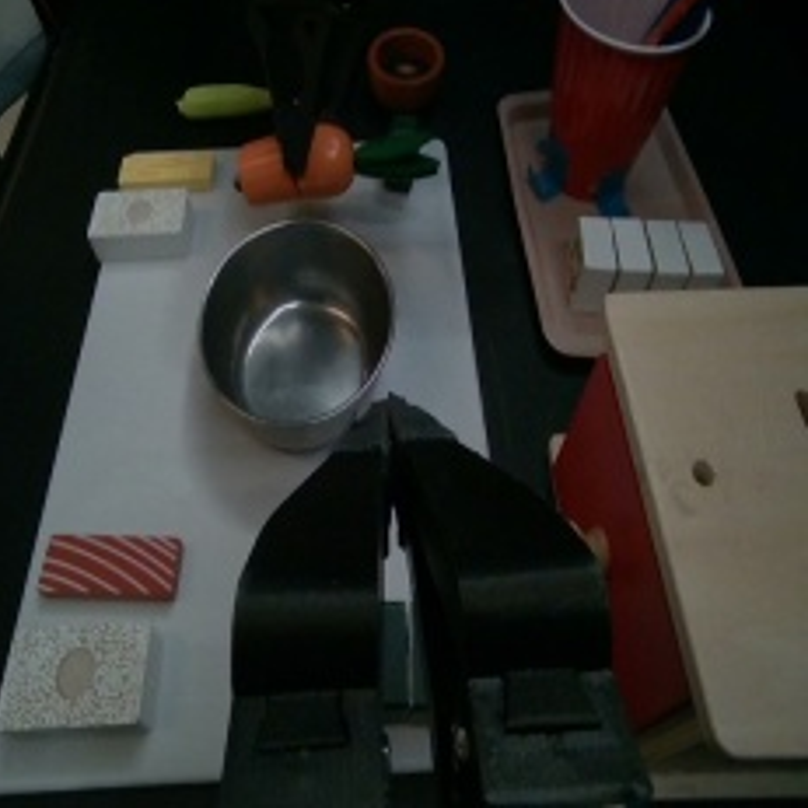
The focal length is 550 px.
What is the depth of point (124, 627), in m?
0.274
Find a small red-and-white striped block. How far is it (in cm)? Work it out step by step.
Pixel: (75, 568)
Edges: (43, 568), (180, 568)
Size in pixels = 180 - 43 = 137 px
Actual size ≈ 7.4 cm
Distance = focal length × actual size / size in pixels = 550 × 7.4 / 137 = 29.7 cm
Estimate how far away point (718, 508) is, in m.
0.212
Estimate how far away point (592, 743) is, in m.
0.067
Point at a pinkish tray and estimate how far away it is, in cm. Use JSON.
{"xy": [662, 183], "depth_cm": 44.6}
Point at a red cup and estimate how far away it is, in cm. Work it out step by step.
Pixel: (610, 89)
Edges: (553, 71), (672, 80)
Size in pixels = √((672 - 553)² + (80 - 71)²) = 119 px
Actual size ≈ 7.7 cm
Distance = focal length × actual size / size in pixels = 550 × 7.7 / 119 = 35.6 cm
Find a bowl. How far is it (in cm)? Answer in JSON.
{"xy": [295, 323], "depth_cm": 38.0}
